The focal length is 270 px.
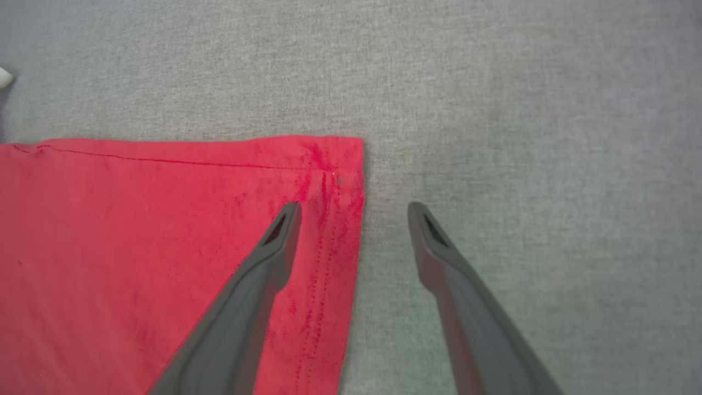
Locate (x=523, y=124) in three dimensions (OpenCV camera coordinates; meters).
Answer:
(0.075, -0.030, 0.115)

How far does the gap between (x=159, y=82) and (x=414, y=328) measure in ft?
0.635

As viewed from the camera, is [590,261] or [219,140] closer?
[590,261]

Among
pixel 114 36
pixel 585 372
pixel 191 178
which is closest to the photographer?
pixel 585 372

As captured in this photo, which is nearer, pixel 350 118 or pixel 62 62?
pixel 350 118

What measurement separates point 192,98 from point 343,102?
0.088 meters

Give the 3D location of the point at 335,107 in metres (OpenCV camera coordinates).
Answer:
(-0.007, -0.043, 0.132)

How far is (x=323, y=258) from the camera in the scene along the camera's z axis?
0.400 ft

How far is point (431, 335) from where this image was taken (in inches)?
4.43

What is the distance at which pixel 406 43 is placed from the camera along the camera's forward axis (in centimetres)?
13.0

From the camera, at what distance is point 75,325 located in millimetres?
146

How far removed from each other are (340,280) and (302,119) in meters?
0.079

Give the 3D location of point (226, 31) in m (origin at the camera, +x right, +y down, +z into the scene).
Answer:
(-0.072, -0.095, 0.153)

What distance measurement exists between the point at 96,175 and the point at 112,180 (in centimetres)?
1.3

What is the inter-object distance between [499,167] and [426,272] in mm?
62

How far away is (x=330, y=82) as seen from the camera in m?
0.134

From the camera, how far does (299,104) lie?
13.5 centimetres

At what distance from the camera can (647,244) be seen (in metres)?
0.102

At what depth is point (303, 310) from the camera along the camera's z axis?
12.2cm

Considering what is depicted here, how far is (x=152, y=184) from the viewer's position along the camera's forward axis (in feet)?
0.475

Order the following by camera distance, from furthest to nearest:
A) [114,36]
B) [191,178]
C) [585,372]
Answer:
[114,36], [191,178], [585,372]

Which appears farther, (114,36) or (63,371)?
(114,36)

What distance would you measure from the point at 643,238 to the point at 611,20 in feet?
0.321
